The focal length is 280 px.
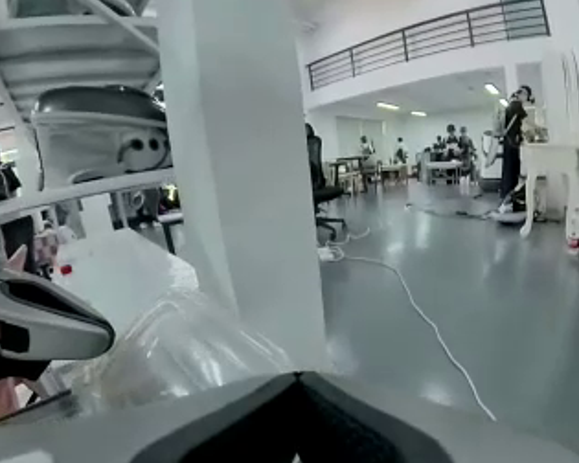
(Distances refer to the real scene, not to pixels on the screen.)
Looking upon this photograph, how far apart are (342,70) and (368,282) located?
6.384 m

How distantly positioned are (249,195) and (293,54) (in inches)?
13.46

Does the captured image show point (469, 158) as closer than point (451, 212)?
No

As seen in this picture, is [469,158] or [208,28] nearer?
[208,28]

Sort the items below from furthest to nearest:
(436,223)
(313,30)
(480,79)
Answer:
(313,30), (480,79), (436,223)

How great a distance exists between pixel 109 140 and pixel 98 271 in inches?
36.71

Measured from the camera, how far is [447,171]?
5.187 m

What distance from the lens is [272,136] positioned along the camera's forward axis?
0.572 metres

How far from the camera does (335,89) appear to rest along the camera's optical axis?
666.3cm

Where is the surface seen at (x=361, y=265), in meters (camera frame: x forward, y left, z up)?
(1.762, -0.464, -0.219)

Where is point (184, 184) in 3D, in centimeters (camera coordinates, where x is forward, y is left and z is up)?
(60.2, 23.3, 10.5)

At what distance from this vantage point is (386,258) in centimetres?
181.6

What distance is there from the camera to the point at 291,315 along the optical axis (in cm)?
65.3

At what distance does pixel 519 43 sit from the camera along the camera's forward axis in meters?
3.540

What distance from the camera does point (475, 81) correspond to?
4.750m

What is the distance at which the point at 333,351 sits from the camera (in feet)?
3.239

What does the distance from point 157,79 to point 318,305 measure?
107.8 centimetres

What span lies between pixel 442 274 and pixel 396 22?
622.7 cm

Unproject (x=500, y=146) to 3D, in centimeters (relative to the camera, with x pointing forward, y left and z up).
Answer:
(316.2, -284.6, 119.9)

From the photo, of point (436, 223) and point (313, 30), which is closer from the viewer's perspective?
point (436, 223)

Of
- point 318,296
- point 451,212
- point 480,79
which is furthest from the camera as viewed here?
point 480,79

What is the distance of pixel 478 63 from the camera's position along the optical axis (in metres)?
4.186

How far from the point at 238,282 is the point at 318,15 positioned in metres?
8.177
